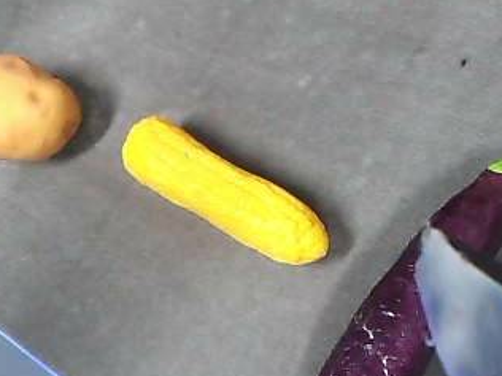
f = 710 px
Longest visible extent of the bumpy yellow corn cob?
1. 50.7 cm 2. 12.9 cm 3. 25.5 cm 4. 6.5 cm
2. 12.9 cm
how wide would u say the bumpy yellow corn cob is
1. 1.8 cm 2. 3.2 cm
2. 3.2 cm
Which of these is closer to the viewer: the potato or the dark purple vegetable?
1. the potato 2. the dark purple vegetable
2. the dark purple vegetable
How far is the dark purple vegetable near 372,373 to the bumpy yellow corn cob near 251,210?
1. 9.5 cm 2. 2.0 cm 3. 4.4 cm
1. 9.5 cm
